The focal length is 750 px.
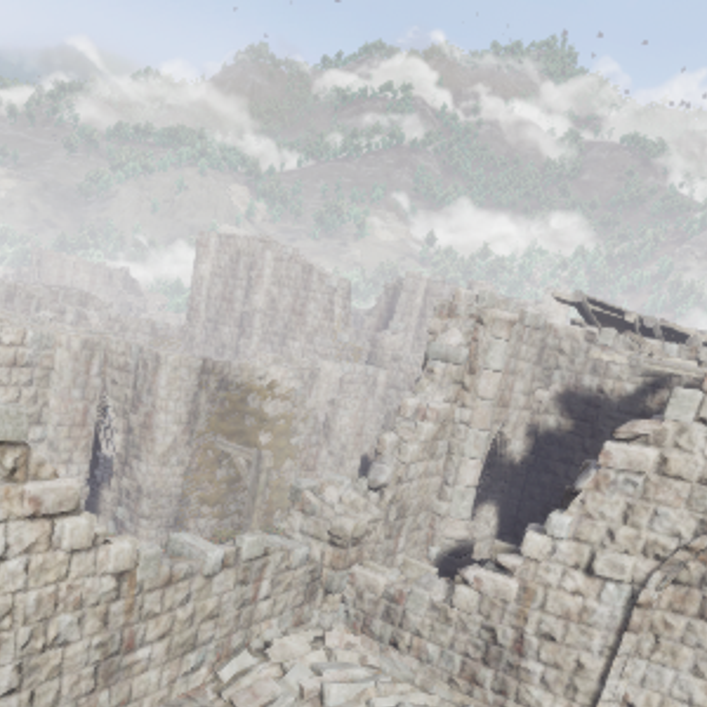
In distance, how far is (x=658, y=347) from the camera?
20878 mm

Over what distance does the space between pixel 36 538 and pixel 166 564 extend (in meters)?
2.54

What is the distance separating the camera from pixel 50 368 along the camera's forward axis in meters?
18.5

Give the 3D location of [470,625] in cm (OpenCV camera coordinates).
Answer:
(197, 463, 1232)

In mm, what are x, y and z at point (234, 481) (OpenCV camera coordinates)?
(-4098, 4452, 25130)

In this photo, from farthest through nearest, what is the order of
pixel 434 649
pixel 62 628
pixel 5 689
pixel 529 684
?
pixel 434 649
pixel 529 684
pixel 62 628
pixel 5 689

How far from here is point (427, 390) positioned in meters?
16.7

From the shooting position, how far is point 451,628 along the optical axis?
12493mm

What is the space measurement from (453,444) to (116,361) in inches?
464

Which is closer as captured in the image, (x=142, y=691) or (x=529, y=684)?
(x=142, y=691)

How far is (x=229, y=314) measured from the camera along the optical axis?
48.1 meters

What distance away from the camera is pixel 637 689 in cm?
1118

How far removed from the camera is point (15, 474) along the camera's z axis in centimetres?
727

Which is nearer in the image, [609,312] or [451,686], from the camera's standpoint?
[451,686]

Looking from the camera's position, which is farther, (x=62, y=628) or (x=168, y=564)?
(x=168, y=564)

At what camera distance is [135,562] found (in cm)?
903

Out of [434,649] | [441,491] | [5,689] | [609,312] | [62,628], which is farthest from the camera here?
[609,312]

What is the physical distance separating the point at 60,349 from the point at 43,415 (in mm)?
1721

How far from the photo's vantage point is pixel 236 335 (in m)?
47.7

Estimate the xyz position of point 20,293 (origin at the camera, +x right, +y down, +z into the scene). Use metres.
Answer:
(-18.92, -3.18, 42.52)

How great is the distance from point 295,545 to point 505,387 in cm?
894

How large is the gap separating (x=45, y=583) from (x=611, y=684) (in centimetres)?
846

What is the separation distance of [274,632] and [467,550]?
21.9 feet
